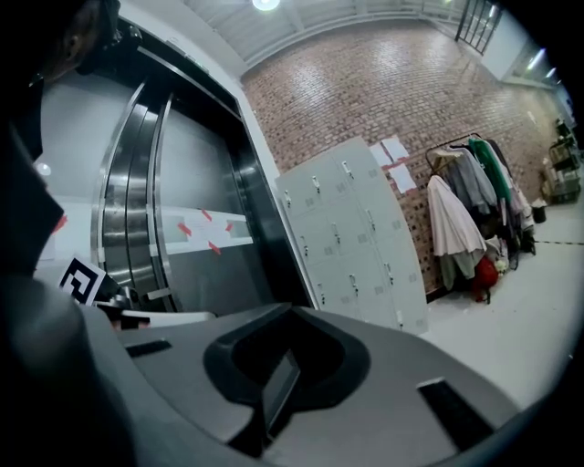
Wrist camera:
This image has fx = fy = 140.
From where the picture was taken, the spot at pixel (331, 232) is about 1094mm away.
The camera is separated from the spot at pixel (278, 213) by 1120mm.
Straight-line distance, the spot at pixel (351, 195) to the spot at pixel (267, 218): 705mm.
distance from the spot at pixel (331, 232) to the spot at pixel (278, 213) is roughly 458mm
The estimated depth of the spot at pixel (348, 171) from the camera is 1043mm.
When the spot at pixel (177, 293) and the spot at pixel (267, 218) are compared by camera distance, the farther is the spot at pixel (267, 218).
